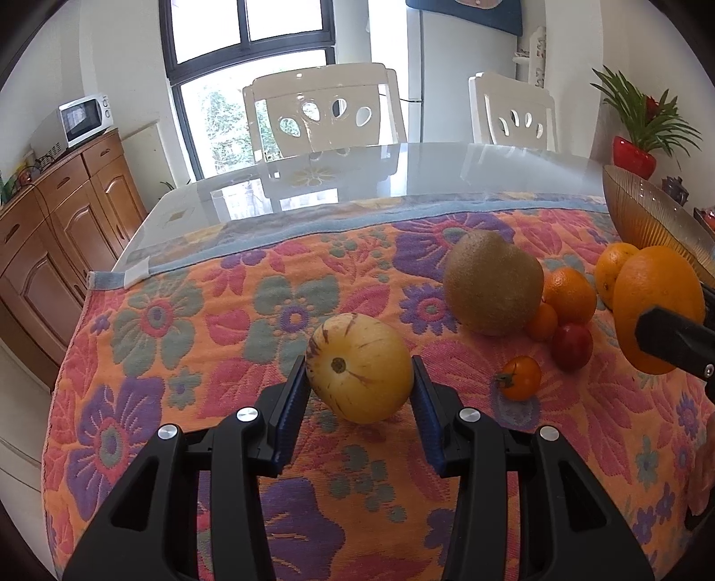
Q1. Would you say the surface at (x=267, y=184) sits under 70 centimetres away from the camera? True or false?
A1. True

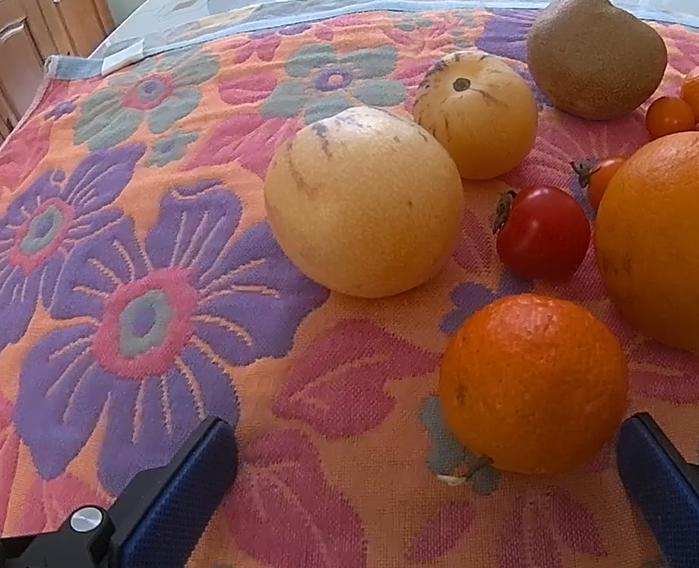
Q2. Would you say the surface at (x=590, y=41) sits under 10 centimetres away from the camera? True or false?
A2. False

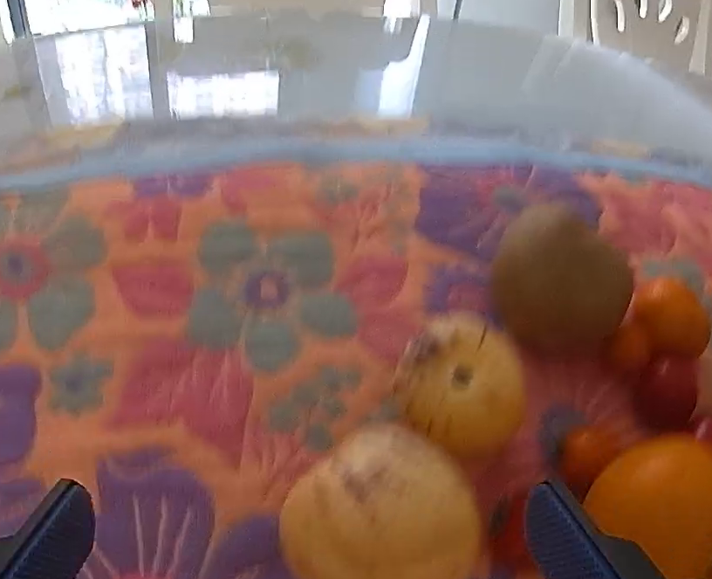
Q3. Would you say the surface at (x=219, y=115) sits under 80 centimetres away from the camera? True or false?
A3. True

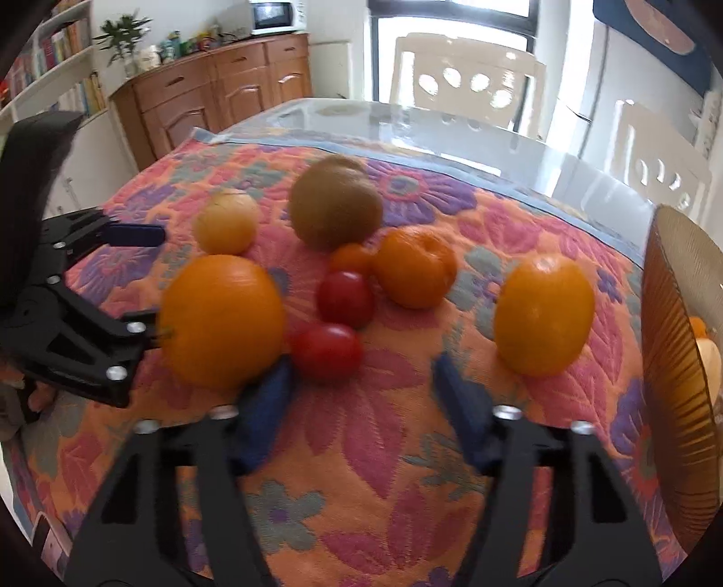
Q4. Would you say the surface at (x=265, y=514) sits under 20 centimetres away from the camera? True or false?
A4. True

